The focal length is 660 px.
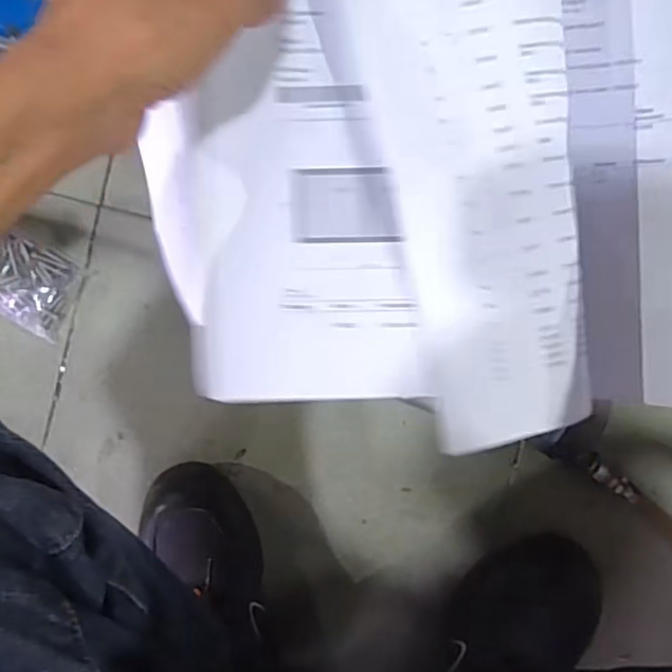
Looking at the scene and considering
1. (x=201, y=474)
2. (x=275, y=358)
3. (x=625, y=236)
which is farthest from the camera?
(x=201, y=474)

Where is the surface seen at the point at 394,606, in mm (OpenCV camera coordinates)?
(47, 235, 564)

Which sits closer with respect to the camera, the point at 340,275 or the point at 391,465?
the point at 340,275

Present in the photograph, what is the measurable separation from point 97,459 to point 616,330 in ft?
1.399

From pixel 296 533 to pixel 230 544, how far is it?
8.4 centimetres

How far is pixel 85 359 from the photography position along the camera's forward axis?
0.570 m

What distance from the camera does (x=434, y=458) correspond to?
580 millimetres

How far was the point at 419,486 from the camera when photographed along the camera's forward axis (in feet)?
1.897

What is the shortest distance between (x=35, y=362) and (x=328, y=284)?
37.1 cm

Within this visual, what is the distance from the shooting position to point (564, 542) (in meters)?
0.559

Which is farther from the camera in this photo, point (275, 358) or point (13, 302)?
point (13, 302)

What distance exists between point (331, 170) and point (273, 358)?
3.50 inches

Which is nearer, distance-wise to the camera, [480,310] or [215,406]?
[480,310]

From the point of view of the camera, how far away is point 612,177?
36.8cm

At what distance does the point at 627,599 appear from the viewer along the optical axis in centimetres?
57.2

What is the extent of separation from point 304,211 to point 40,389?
1.226 feet

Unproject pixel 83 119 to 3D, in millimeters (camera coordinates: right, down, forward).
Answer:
(-84, -70, 214)

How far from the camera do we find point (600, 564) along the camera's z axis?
567 mm

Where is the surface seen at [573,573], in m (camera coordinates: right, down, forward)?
(0.190, 0.197, 0.552)

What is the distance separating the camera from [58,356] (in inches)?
22.25

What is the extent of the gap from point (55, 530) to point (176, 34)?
6.87 inches

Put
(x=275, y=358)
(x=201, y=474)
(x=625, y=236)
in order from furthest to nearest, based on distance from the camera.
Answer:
(x=201, y=474)
(x=625, y=236)
(x=275, y=358)

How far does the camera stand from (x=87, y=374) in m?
0.571
